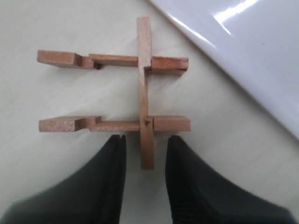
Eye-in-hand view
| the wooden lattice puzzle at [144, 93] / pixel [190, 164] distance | 44 millimeters |
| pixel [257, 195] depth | 135 millimeters |
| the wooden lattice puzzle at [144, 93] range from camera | 115 millimeters |
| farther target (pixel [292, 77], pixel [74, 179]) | Pixel [292, 77] |
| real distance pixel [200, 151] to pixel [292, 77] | 67 millimeters |
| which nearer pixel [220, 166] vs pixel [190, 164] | Pixel [190, 164] |
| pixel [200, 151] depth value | 136 millimeters |
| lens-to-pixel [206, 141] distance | 136 millimeters |
